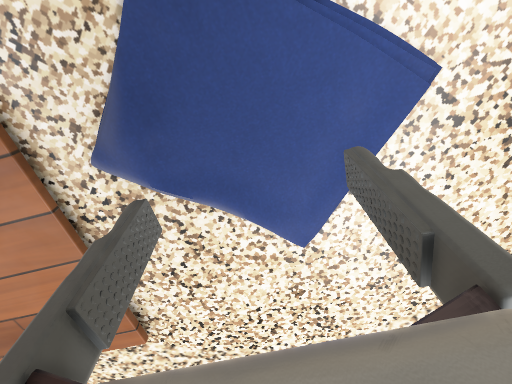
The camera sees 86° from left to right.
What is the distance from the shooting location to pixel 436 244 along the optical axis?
76 mm

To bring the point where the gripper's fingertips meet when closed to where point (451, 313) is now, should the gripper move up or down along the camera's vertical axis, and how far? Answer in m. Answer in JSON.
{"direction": "down", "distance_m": 0.025}

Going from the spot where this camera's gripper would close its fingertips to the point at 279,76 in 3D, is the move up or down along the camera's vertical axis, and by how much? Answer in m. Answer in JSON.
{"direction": "up", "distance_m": 0.079}

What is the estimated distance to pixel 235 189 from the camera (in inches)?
8.74

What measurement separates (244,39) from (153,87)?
68 mm

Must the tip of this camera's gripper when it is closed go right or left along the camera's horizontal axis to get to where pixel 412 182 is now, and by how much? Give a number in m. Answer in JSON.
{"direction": "right", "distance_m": 0.060}

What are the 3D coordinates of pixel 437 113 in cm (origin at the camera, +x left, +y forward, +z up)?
(-13.6, 20.5, 5.9)

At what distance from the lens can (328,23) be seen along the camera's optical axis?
169 mm

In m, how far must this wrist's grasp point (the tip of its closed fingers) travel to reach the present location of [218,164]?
0.075

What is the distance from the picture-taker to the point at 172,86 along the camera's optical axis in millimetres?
185

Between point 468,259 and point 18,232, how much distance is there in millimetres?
293

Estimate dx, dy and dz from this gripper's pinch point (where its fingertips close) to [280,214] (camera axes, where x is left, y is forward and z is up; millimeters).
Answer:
(-26, 88, -19)

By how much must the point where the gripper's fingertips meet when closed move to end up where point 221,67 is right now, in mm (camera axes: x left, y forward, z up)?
(18, 35, 83)

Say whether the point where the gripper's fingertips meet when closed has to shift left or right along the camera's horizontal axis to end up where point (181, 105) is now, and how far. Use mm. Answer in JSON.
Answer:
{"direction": "left", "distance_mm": 48}

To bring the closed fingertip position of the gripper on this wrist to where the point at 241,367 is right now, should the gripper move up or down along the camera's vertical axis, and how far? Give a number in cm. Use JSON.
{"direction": "down", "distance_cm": 2.8}

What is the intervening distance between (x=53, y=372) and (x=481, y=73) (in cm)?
27.9

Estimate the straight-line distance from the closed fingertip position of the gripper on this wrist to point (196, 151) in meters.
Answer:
0.080

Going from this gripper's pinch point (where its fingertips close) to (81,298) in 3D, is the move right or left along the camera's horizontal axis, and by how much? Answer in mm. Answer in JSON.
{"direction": "left", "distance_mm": 52}

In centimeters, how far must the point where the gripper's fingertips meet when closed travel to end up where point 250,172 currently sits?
7.3

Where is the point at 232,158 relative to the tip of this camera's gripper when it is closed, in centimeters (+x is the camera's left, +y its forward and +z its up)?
(1.3, 6.5, 2.6)
